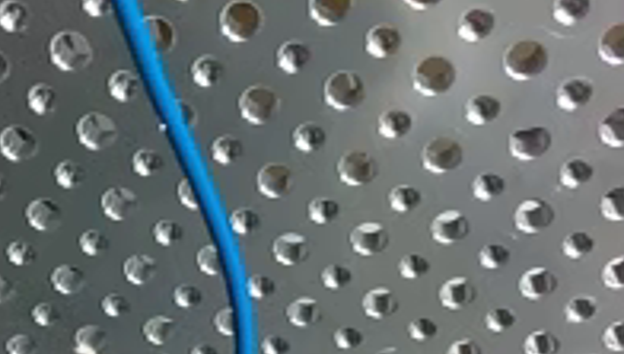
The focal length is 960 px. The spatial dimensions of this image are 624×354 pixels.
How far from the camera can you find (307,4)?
215 millimetres

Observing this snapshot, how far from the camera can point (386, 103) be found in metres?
0.226

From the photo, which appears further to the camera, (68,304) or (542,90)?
(68,304)

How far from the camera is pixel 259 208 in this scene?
239mm

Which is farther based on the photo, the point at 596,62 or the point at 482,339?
the point at 482,339

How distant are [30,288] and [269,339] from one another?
66 millimetres

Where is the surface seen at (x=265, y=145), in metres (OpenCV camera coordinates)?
(-0.011, -0.008, 0.231)

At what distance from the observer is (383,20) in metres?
0.217

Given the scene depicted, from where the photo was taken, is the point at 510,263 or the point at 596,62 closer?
the point at 596,62

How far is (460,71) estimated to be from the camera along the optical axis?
22.2 cm

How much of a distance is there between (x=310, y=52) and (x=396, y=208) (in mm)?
46

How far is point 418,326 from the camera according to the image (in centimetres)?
25.9

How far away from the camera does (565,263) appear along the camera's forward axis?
24.5 centimetres

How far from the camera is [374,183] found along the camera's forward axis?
9.27 inches

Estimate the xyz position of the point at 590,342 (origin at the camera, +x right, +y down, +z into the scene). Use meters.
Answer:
(0.074, 0.044, 0.257)

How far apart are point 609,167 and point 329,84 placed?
0.228 ft

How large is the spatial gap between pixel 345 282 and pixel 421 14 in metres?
0.072

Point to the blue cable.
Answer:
(173, 129)
